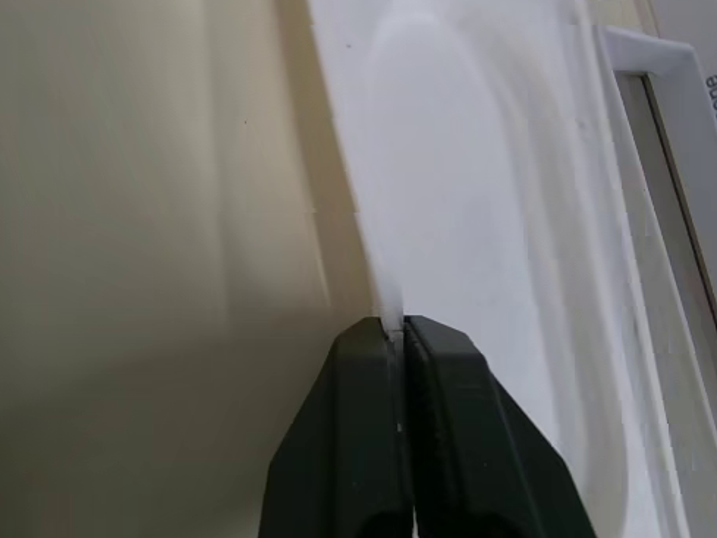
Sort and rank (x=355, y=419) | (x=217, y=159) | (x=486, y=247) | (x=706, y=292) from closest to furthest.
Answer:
(x=355, y=419)
(x=217, y=159)
(x=486, y=247)
(x=706, y=292)

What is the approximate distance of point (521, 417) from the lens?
0.071 meters

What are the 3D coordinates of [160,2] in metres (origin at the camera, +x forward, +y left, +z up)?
(0.097, 0.033, 0.045)

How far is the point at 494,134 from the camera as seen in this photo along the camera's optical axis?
149 mm

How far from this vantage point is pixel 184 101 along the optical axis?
9.5 centimetres

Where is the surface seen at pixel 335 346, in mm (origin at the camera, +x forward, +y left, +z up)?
(81, 3, -11)

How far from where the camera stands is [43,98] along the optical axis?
0.263 ft

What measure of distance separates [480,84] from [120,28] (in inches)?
3.73

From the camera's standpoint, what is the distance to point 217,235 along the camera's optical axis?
0.093 meters

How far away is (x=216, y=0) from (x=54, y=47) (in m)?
0.033

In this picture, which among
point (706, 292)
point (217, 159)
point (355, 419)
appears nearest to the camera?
point (355, 419)

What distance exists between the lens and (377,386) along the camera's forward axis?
0.070 m

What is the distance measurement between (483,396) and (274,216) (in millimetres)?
50

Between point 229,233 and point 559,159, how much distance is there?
0.350 feet

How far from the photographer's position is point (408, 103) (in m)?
0.130

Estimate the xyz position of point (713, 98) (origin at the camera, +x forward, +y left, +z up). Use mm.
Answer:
(286, -173, 83)

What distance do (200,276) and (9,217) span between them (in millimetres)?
27

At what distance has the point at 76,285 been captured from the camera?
0.254 ft

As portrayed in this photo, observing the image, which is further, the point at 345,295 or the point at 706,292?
the point at 706,292

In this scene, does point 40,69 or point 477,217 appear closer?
point 40,69

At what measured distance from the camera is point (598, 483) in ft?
0.456

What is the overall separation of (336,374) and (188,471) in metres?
0.027
